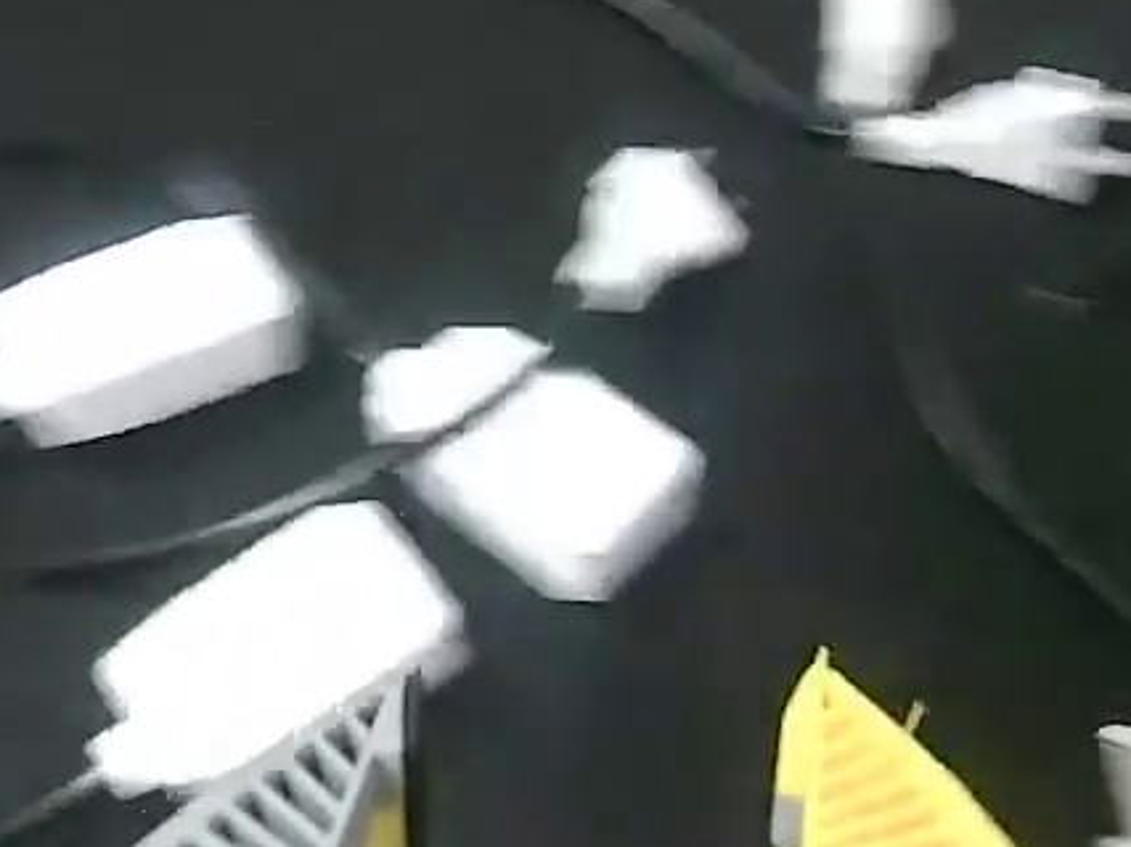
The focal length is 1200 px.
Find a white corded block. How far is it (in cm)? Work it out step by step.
Position in the image: (149, 329)
Opposite edges: (97, 253), (156, 420)
Span in pixels = sqrt((156 - 97)**2 + (420 - 253)**2) = 177 px
Physical span ~ 3.6 cm
Distance from the camera = focal length * physical span / span in pixels = 1200 * 3.6 / 177 = 24.4 cm
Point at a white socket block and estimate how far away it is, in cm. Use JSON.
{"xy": [332, 607], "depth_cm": 20.0}
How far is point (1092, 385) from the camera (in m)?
0.243
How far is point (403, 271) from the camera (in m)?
0.262
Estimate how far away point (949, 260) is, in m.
0.260
